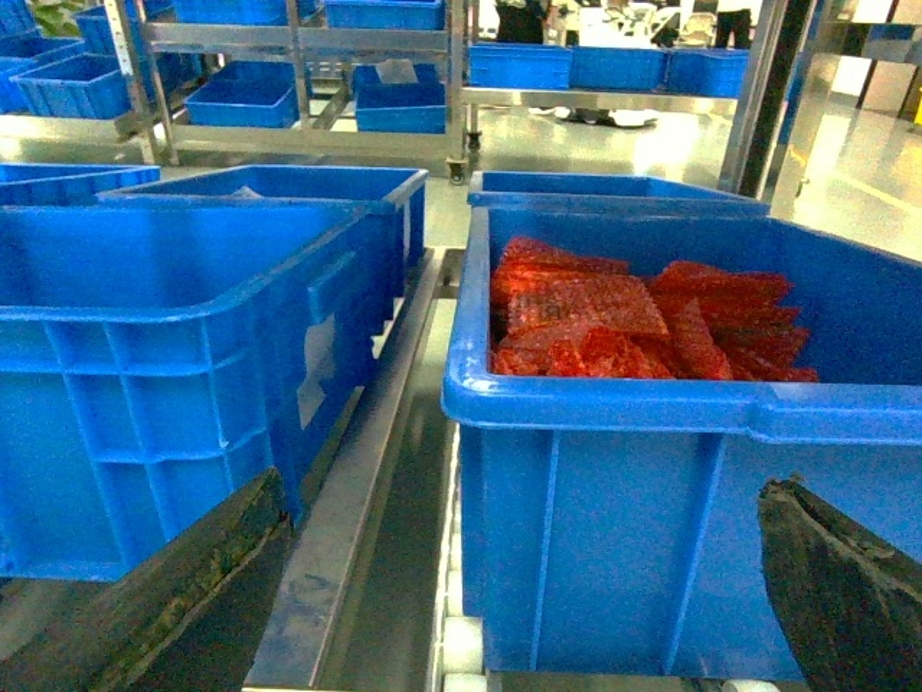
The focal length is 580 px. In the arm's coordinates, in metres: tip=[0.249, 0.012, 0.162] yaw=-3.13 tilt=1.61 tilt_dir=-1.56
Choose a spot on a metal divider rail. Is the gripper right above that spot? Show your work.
Metal divider rail: pixel (362, 505)
Where the gripper would land: below the image
Offset right in the image ≈ -0.080 m
Offset up in the image ≈ 0.212 m
Image right, in the arm's axes = (cos(yaw), sin(yaw)) = (cos(-3.13), sin(-3.13)) = (-1.000, -0.012)
Image up, in the arm's axes = (-sin(yaw), cos(yaw)) = (0.012, -1.000)
Move = offset right × image right + offset up × image up = -0.080 × (-1.000, -0.012) + 0.212 × (0.012, -1.000) = (0.083, -0.211) m
Target = tip + move = (0.249, 0.012) + (0.083, -0.211) = (0.332, -0.199) m
Distance to move = √(0.083² + (-0.211)²) = 0.227 m
Lined up (within 0.02 m)? 0.227 ≥ 0.02, so no
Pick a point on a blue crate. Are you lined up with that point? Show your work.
Blue crate: pixel (677, 492)
Where the gripper would land: below the image
Offset right in the image ≈ 0.076 m
Offset up in the image ≈ 0.106 m
Image right, in the arm's axes = (cos(yaw), sin(yaw)) = (cos(-3.13), sin(-3.13)) = (-1.000, -0.012)
Image up, in the arm's axes = (-sin(yaw), cos(yaw)) = (0.012, -1.000)
Move = offset right × image right + offset up × image up = 0.076 × (-1.000, -0.012) + 0.106 × (0.012, -1.000) = (-0.075, -0.107) m
Target = tip + move = (0.249, 0.012) + (-0.075, -0.107) = (0.174, -0.095) m
Distance to move = √((-0.075)² + (-0.107)²) = 0.131 m
Lined up (within 0.02 m)? 0.131 ≥ 0.02, so no
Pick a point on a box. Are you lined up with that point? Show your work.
Box: pixel (160, 362)
Where the gripper would land: below the image
Offset right in the image ≈ -0.154 m
Offset up in the image ≈ 0.156 m
Image right, in the arm's axes = (cos(yaw), sin(yaw)) = (cos(-3.13), sin(-3.13)) = (-1.000, -0.012)
Image up, in the arm's axes = (-sin(yaw), cos(yaw)) = (0.012, -1.000)
Move = offset right × image right + offset up × image up = -0.154 × (-1.000, -0.012) + 0.156 × (0.012, -1.000) = (0.156, -0.154) m
Target = tip + move = (0.249, 0.012) + (0.156, -0.154) = (0.405, -0.142) m
Distance to move = √(0.156² + (-0.154)²) = 0.219 m
Lined up (within 0.02 m)? 0.219 ≥ 0.02, so no
